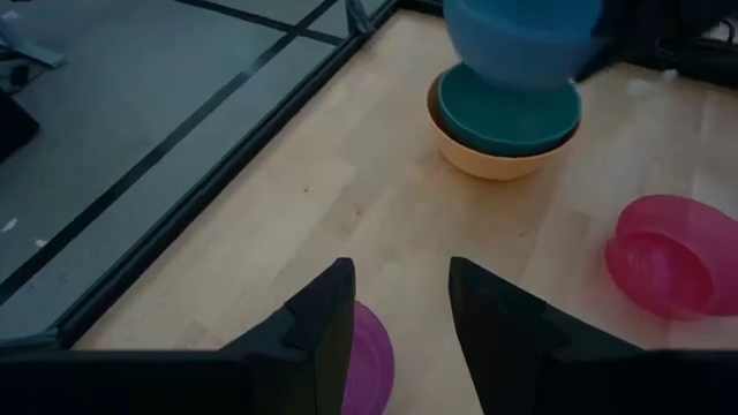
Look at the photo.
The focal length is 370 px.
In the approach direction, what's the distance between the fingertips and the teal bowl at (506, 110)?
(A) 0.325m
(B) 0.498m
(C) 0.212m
(A) 0.325m
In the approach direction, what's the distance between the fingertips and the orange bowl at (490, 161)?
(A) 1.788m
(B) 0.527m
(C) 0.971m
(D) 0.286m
(D) 0.286m
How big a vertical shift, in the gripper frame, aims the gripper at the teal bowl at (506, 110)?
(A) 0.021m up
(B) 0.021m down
(A) 0.021m up
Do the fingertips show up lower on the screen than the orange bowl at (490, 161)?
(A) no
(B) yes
(B) yes
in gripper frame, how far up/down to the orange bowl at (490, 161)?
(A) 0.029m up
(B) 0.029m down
(B) 0.029m down
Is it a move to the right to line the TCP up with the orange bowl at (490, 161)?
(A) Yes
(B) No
(A) Yes
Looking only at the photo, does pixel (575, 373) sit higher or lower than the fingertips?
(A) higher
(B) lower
(B) lower
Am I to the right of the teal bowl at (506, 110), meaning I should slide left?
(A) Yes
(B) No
(B) No
